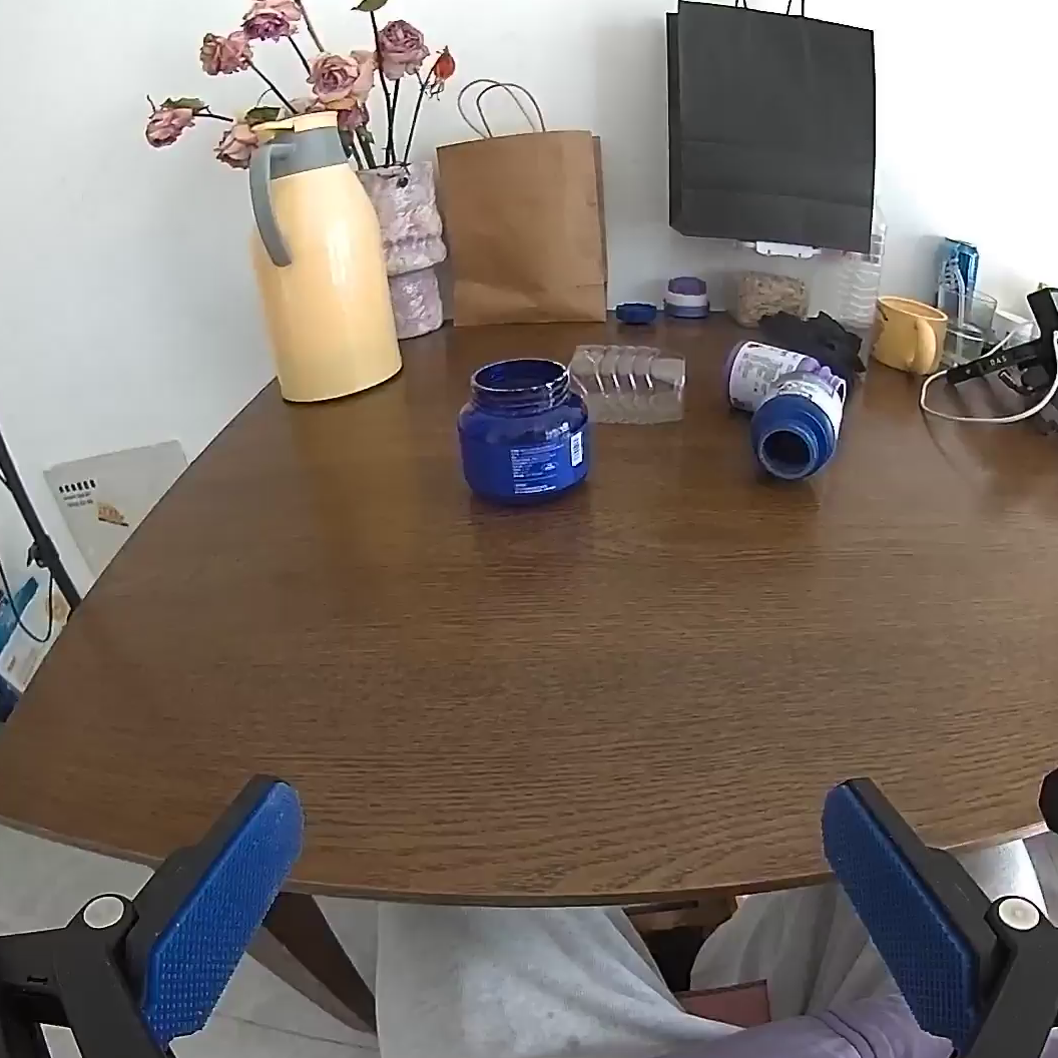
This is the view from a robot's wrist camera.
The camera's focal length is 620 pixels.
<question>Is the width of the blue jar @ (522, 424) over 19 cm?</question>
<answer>No.</answer>
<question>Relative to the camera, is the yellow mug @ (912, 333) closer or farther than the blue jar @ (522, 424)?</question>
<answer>Farther.</answer>
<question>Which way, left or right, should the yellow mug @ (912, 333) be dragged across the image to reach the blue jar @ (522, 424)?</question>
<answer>Left.</answer>
